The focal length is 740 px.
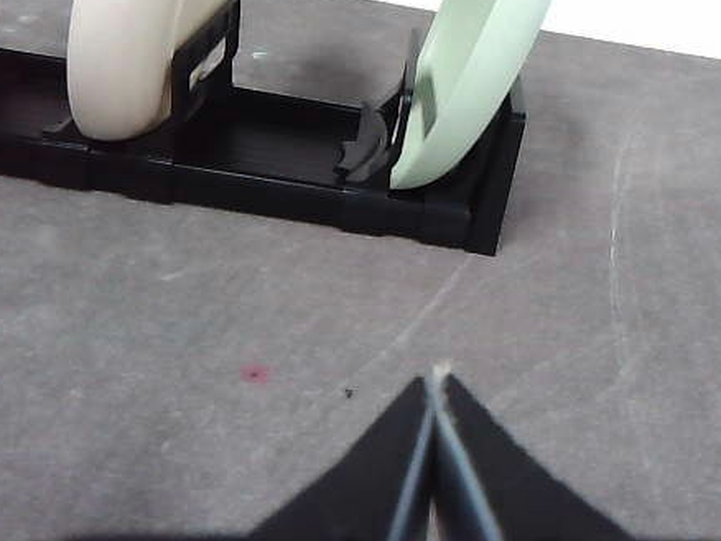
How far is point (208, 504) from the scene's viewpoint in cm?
24.6

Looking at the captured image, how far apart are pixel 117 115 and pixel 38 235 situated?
0.07m

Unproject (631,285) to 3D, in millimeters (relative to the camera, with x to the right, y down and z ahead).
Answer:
(139, 8, 371)

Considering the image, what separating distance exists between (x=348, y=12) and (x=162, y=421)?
1.666ft

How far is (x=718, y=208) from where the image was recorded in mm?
451

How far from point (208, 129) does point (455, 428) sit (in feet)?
1.21

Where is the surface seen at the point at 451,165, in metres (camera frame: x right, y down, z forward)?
(0.043, -0.050, 0.350)

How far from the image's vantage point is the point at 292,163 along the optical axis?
0.43 metres

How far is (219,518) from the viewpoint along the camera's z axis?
0.793 ft

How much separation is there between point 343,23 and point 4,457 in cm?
49.7

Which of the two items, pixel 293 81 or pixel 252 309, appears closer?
pixel 252 309

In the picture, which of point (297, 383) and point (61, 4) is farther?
point (61, 4)

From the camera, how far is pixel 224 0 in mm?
416

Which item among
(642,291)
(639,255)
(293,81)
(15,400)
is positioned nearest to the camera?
(15,400)

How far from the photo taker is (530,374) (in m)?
0.31

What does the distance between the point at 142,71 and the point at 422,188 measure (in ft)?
0.46

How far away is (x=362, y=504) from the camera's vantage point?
0.09 meters

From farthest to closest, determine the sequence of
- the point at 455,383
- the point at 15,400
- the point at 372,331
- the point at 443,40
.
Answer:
the point at 443,40 → the point at 372,331 → the point at 15,400 → the point at 455,383

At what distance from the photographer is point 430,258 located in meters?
0.37

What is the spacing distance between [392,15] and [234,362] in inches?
19.21

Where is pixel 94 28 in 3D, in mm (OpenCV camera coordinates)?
(-103, -95, 301)

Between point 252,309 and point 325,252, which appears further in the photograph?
point 325,252

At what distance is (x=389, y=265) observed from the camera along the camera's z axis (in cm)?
36.4
